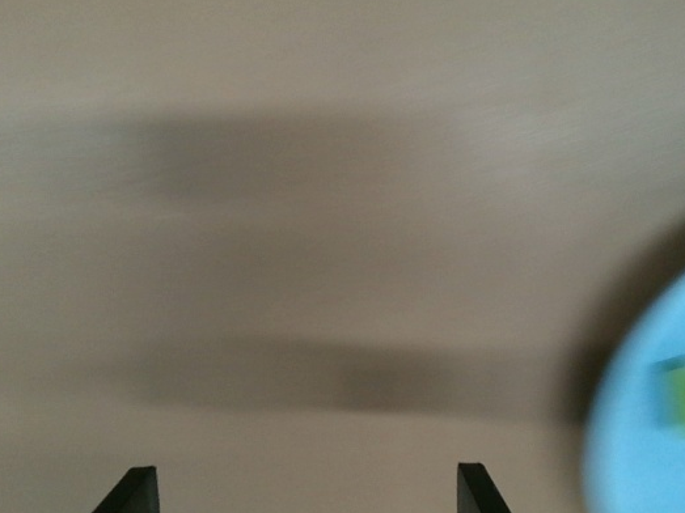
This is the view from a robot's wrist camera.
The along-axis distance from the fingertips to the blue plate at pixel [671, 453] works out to 3.9 cm.
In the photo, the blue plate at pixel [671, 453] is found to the right of the gripper.
